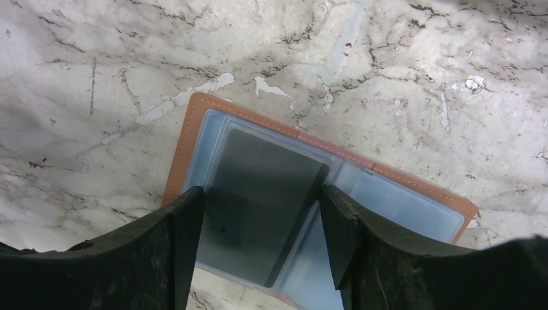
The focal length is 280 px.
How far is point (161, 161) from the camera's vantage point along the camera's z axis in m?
0.16

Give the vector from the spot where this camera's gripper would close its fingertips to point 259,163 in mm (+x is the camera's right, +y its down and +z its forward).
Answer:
(-2, -15, 3)

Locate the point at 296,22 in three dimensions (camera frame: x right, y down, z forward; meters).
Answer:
(0.010, -0.064, 0.133)

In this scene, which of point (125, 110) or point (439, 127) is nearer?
point (439, 127)

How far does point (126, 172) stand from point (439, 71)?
0.18 meters

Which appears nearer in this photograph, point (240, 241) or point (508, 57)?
point (508, 57)

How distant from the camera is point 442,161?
5.56 inches

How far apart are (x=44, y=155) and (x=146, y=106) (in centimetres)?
8.1

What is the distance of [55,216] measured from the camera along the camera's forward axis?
188 millimetres

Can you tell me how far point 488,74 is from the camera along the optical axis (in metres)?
0.13

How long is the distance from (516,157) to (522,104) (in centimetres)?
2.6

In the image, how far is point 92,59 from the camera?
0.498 feet

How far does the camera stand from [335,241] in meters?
0.12

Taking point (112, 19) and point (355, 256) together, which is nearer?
point (355, 256)

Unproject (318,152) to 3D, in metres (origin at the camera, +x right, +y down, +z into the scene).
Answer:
(0.023, -0.003, 0.148)

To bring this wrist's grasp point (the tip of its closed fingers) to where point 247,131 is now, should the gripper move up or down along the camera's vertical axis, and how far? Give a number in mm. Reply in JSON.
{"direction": "up", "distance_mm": 32}

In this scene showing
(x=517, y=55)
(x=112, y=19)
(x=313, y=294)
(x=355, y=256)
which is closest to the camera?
(x=355, y=256)

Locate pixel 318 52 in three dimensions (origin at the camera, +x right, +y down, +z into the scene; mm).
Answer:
(21, -50, 135)

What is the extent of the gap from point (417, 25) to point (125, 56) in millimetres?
147

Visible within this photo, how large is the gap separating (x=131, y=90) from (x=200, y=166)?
56mm

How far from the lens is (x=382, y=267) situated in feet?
0.23

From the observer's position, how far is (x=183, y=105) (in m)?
0.15

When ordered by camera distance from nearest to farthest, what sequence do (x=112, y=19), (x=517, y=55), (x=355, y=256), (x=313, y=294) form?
(x=355, y=256)
(x=517, y=55)
(x=112, y=19)
(x=313, y=294)

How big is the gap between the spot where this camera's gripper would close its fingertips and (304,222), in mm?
30

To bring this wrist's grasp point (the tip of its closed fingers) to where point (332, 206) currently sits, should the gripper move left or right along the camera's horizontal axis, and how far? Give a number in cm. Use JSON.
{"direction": "right", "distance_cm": 3.2}

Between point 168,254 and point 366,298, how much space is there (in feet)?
0.22

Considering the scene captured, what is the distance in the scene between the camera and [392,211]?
150 mm
